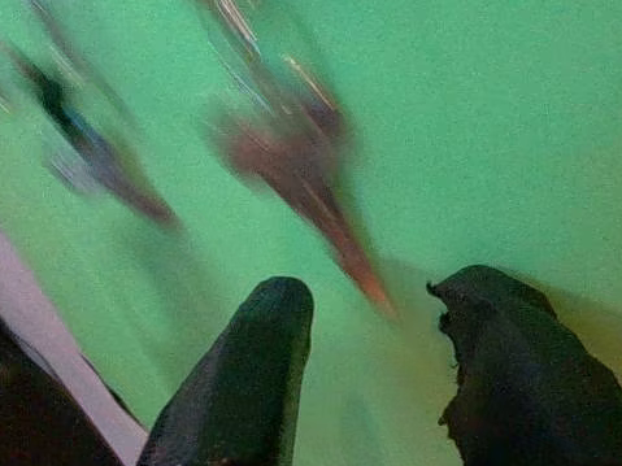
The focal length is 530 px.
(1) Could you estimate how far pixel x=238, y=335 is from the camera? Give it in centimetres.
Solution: 7.7cm
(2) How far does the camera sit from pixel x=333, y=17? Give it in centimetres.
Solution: 9.2cm
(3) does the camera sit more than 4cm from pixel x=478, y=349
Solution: Yes
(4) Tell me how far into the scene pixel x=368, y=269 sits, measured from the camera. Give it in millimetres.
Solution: 118mm
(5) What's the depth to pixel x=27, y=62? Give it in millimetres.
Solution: 196mm
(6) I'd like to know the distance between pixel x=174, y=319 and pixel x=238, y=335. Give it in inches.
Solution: 6.8in
